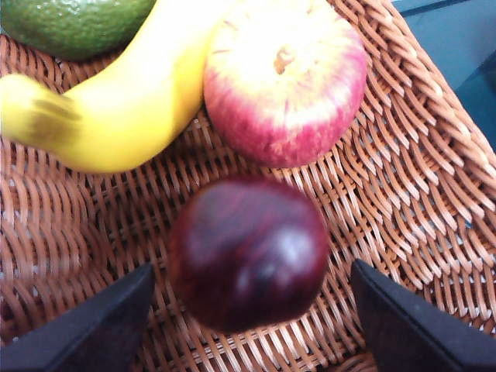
To bring the green avocado into line with the stationary gripper, toward which side of the picture should it be moved?
(A) right (B) left
A

In the picture, is the plum further left or further right than the green avocado?
(A) right (B) left
A

Given that the plum won't move, must the banana go left or right to reach it?
(A) left (B) right
B

Horizontally in the image, is the plum on the left or the right of the wicker basket seen at (404, 178)?
(A) right (B) left
B

